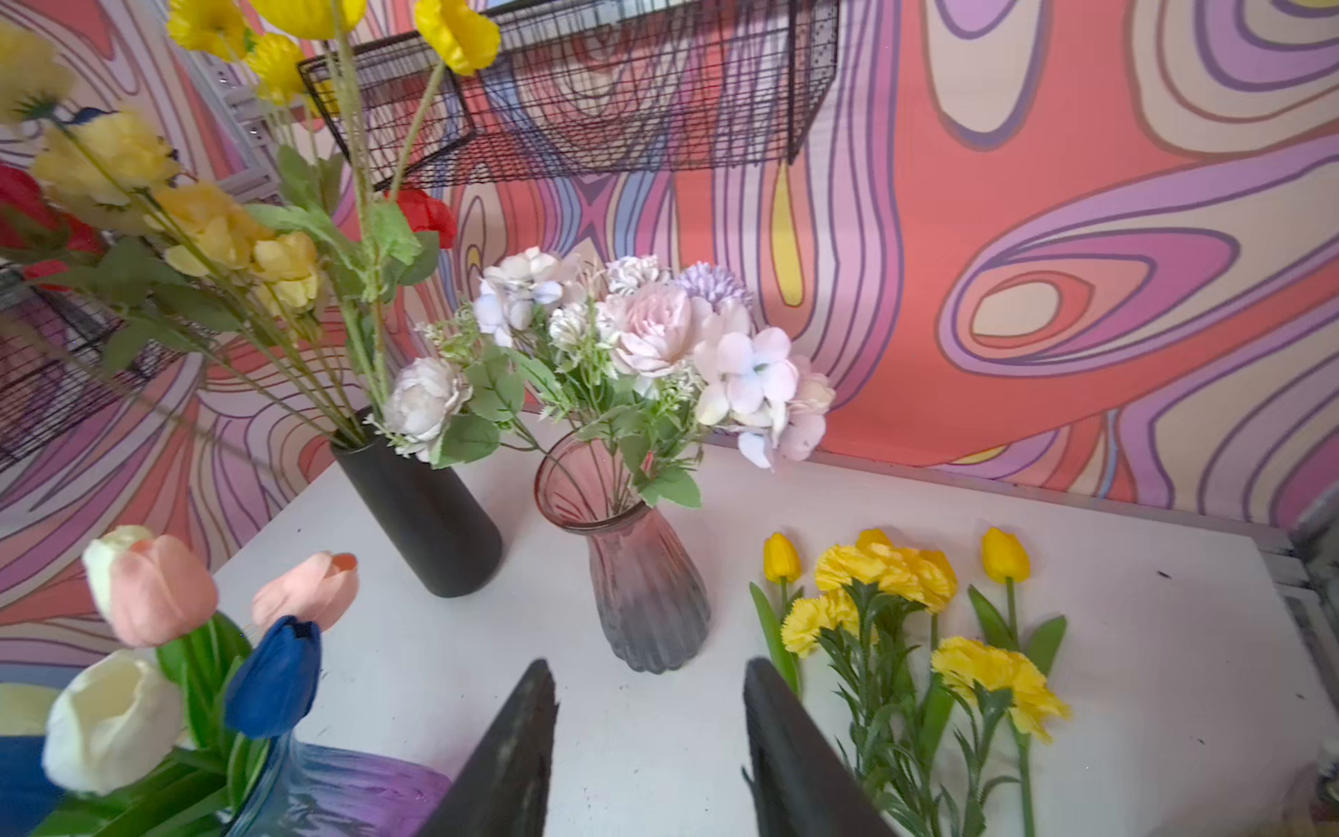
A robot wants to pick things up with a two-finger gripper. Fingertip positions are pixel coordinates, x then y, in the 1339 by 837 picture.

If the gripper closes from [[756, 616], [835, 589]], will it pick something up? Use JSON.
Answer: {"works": false, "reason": "slips"}

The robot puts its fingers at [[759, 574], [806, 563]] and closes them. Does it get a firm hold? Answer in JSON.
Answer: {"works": true}

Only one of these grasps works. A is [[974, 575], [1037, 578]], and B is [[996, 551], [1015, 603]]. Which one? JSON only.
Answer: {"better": "A", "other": "finger_hits_object"}

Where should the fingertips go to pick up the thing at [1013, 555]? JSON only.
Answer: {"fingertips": [[974, 576], [1038, 575]]}

